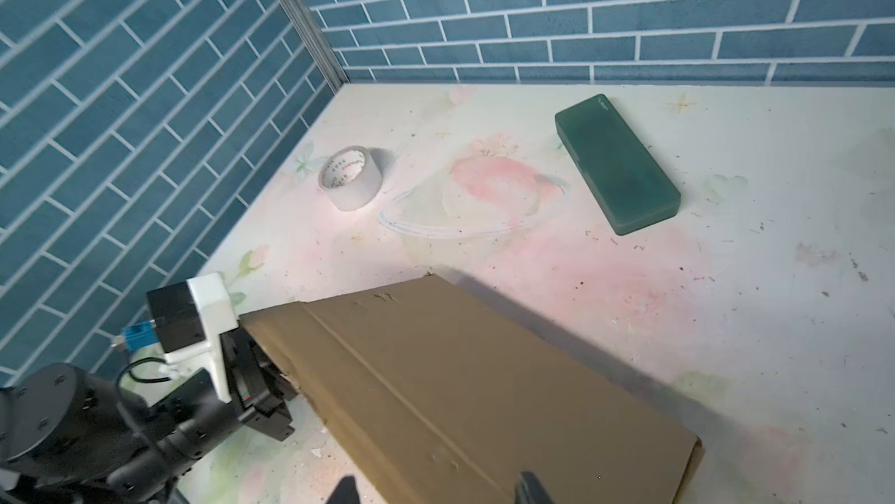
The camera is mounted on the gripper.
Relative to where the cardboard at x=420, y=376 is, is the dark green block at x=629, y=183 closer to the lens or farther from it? Farther
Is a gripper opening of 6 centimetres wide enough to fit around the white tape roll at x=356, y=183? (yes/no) No
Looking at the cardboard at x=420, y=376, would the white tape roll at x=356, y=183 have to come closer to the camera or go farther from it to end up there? Closer
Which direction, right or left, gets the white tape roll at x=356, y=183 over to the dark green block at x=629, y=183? Right
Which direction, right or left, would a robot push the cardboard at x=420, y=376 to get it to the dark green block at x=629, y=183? Right
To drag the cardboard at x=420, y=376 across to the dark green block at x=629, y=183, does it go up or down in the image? Up
